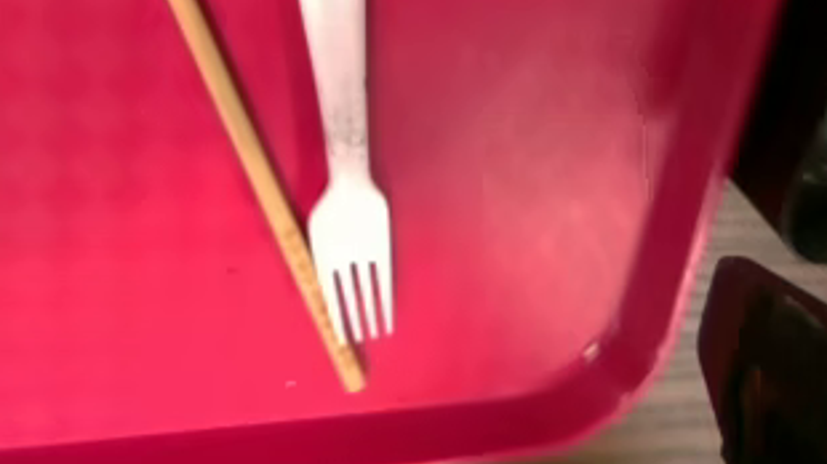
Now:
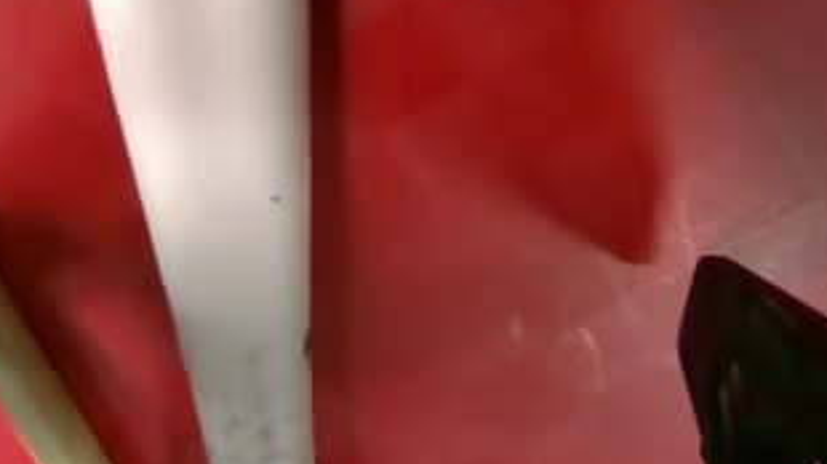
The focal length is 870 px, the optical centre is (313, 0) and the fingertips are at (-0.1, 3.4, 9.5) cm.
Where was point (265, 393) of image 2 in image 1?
[350, 102]
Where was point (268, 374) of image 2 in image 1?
[351, 93]
